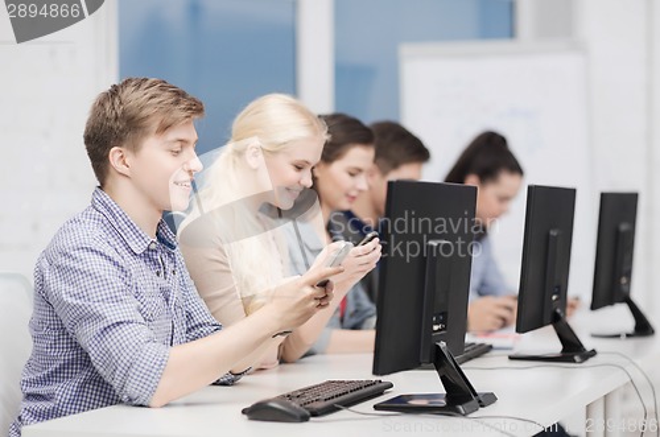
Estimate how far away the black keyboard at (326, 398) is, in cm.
343.9
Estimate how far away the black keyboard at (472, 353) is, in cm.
476.5
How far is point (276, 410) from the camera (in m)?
3.127
